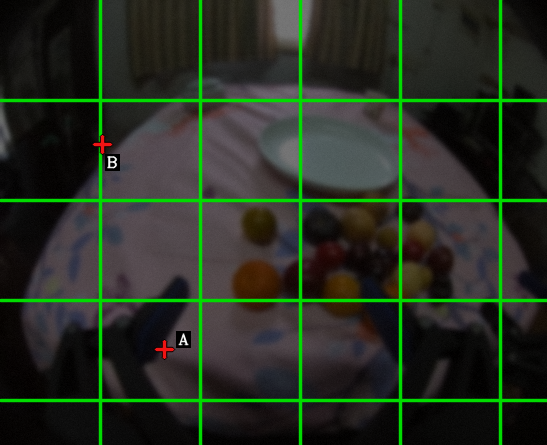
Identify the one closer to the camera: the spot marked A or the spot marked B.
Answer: The spot marked A
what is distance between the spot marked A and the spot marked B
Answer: 133.4 centimetres
